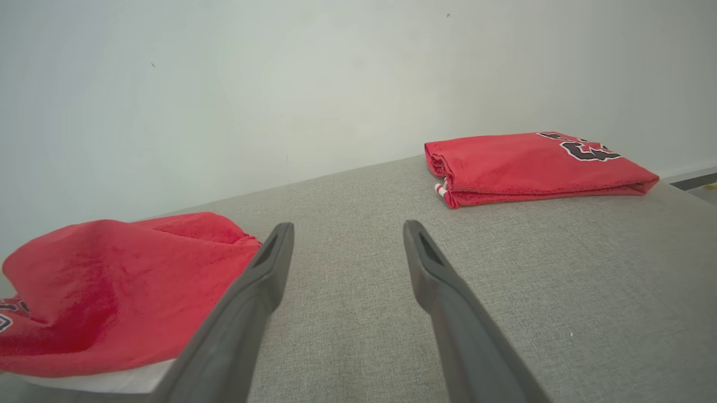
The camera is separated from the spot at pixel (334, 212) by 340 mm.
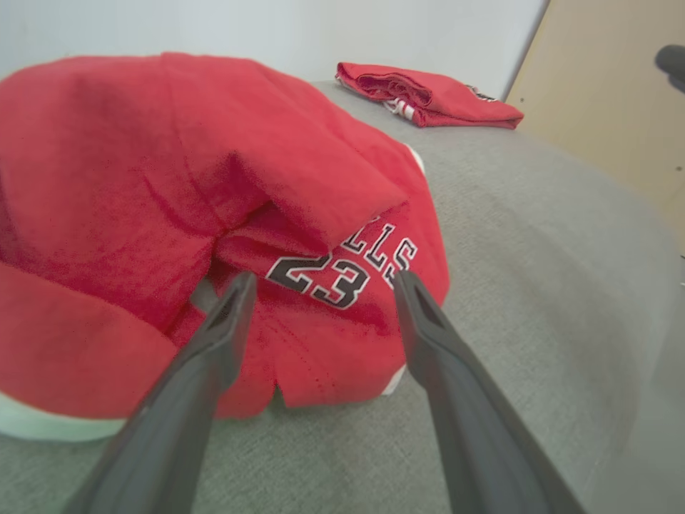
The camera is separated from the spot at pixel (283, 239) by 138 mm.
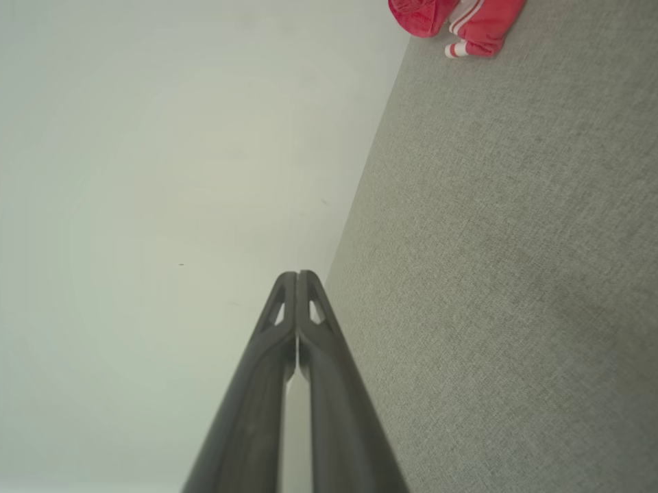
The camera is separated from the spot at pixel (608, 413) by 129 mm.
